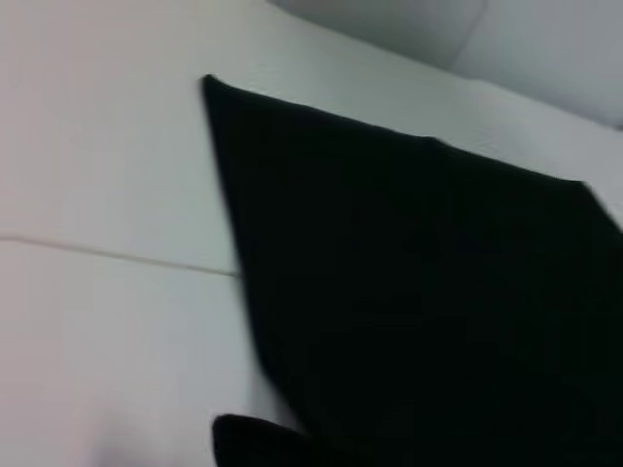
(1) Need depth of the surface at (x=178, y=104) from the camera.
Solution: 50.0 centimeters
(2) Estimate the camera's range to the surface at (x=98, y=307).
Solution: 30.8 centimeters
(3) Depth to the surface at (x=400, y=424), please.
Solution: 32.6 centimeters
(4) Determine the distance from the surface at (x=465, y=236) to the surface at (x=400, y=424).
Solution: 24.2 centimeters
